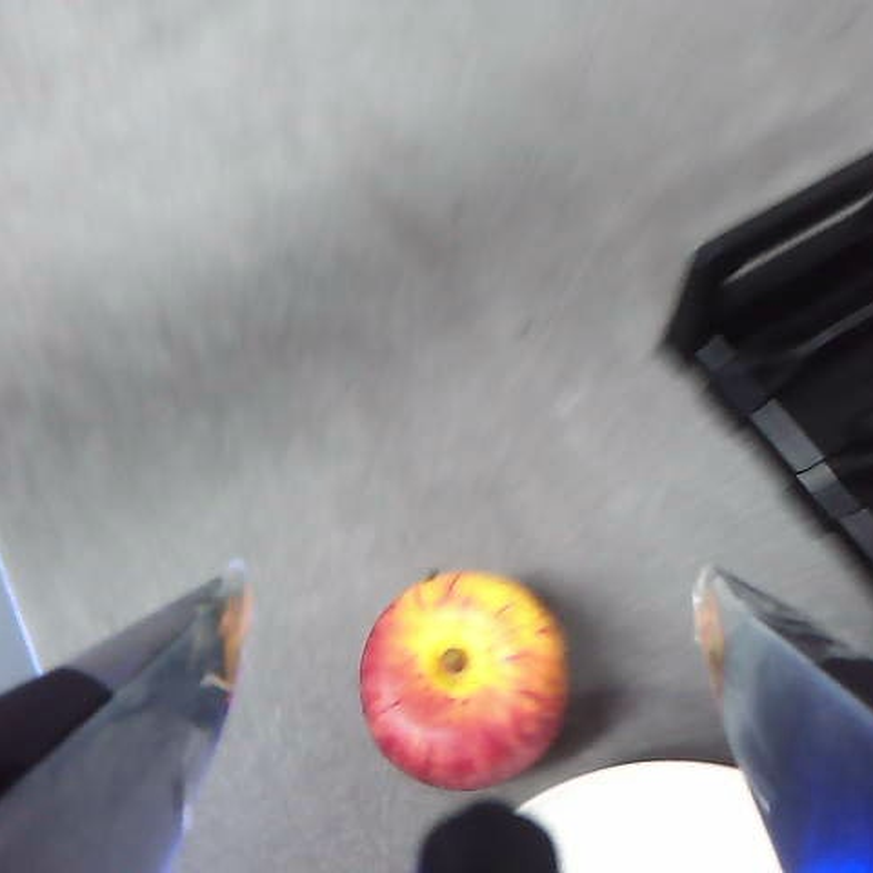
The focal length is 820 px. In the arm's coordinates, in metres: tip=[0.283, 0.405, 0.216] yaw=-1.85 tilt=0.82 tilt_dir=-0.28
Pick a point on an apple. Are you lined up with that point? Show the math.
Apple: pixel (462, 677)
Spot straight below the gripper: (471, 701)
Offset right in the picture ≈ -0.003 m
Offset up in the picture ≈ 0.006 m
Picture right, in the arm's axes = (cos(yaw), sin(yaw)) = (cos(-1.85), sin(-1.85)) = (-0.276, -0.961)
Picture up, in the arm's axes = (-sin(yaw), cos(yaw)) = (0.961, -0.276)
Move = offset right × picture right + offset up × picture up = -0.003 × (-0.276, -0.961) + 0.006 × (0.961, -0.276) = (0.007, 0.001) m
Target = tip + move = (0.283, 0.405) + (0.007, 0.001) = (0.290, 0.406) m
Distance to move = √(0.007² + 0.001²) = 0.007 m
Lined up (within 0.02 m)? 0.007 < 0.02, so yes
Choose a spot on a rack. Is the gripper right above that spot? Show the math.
Rack: pixel (862, 421)
Spot straight below the gripper: (471, 701)
Offset right in the picture ≈ 0.156 m
Offset up in the picture ≈ 0.113 m
Picture right, in the arm's axes = (cos(yaw), sin(yaw)) = (cos(-1.85), sin(-1.85)) = (-0.276, -0.961)
Picture up, in the arm's axes = (-sin(yaw), cos(yaw)) = (0.961, -0.276)
Move = offset right × picture right + offset up × picture up = 0.156 × (-0.276, -0.961) + 0.113 × (0.961, -0.276) = (0.066, -0.181) m
Target = tip + move = (0.283, 0.405) + (0.066, -0.181) = (0.349, 0.224) m
Distance to move = √(0.066² + (-0.181)²) = 0.193 m
Lined up (within 0.02 m)? 0.193 ≥ 0.02, so no
